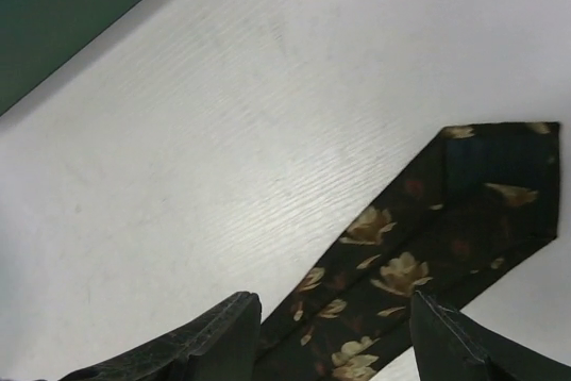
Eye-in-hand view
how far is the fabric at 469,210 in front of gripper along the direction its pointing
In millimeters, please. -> about 66 mm
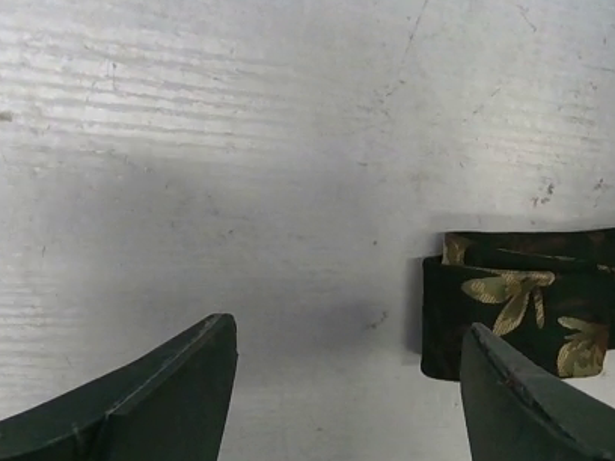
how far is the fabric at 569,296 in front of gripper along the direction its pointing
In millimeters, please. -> about 30 mm
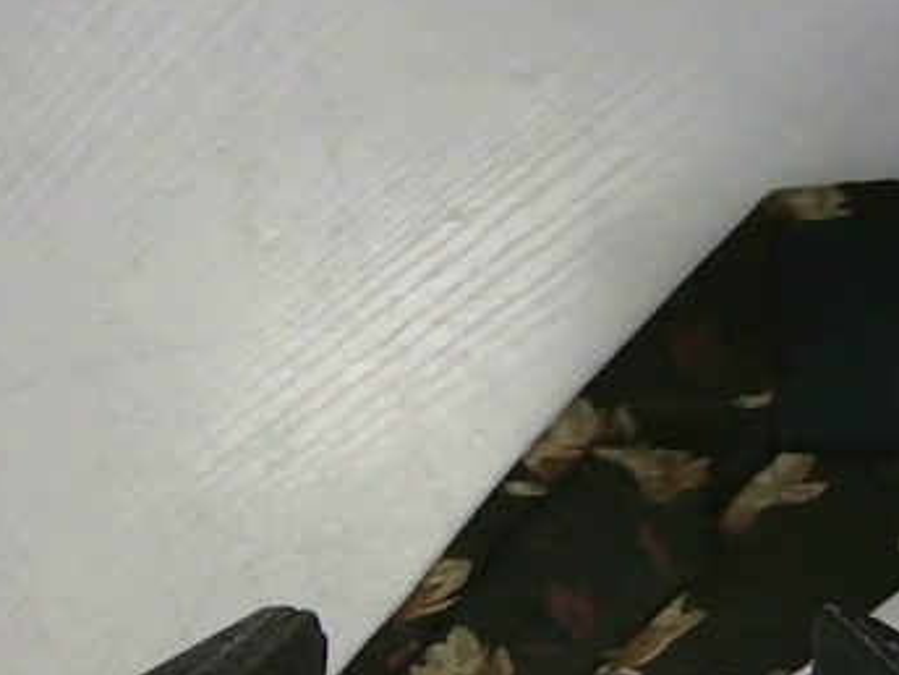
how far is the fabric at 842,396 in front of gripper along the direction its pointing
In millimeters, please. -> about 59 mm
